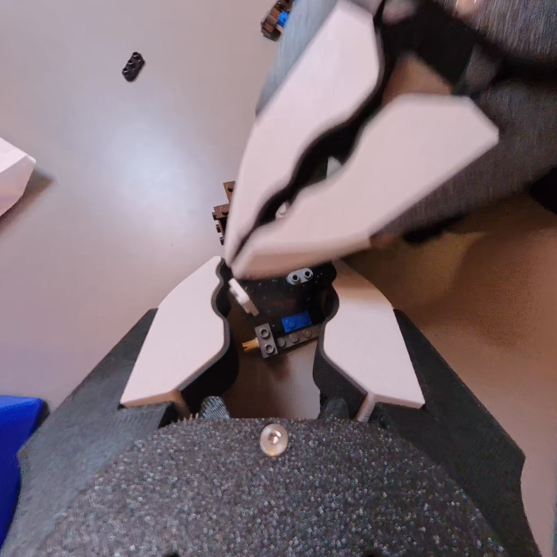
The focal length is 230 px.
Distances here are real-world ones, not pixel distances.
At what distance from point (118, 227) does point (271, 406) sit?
5.66 inches

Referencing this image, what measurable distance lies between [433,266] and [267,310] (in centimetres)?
11.2

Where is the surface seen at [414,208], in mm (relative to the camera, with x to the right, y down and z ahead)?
(41, -21, 70)

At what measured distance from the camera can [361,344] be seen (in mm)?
76

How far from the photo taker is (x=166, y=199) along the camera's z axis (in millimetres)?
155

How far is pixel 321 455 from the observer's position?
0.047 meters

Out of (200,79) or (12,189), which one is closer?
(12,189)

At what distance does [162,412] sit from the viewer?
0.057m

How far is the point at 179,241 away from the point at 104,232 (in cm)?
4.7

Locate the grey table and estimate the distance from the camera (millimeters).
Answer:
[105, 180], 156 millimeters

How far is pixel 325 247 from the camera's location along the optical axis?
0.081m

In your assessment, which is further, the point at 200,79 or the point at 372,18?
the point at 200,79

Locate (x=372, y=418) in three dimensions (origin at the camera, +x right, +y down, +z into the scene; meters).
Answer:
(0.025, 0.038, 0.063)

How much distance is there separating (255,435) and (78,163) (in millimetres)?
202

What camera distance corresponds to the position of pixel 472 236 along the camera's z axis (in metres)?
0.158

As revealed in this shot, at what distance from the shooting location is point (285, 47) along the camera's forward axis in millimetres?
77

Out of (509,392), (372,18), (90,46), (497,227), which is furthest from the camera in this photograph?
(90,46)

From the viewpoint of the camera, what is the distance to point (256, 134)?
0.083 meters
